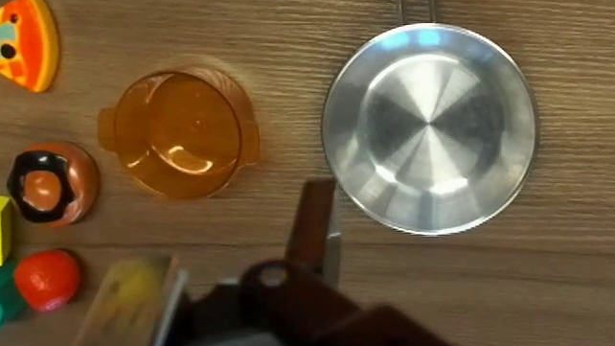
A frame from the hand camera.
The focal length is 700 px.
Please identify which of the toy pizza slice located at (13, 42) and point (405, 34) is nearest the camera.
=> Point (405, 34).
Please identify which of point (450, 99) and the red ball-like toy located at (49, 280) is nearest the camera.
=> Point (450, 99).
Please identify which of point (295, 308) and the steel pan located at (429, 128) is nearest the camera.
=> Point (295, 308).
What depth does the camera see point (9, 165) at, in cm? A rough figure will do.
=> Approximately 53 cm.
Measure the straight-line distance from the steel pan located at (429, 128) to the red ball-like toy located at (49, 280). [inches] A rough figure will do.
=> Approximately 11 in.
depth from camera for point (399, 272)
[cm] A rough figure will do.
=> Approximately 50 cm.
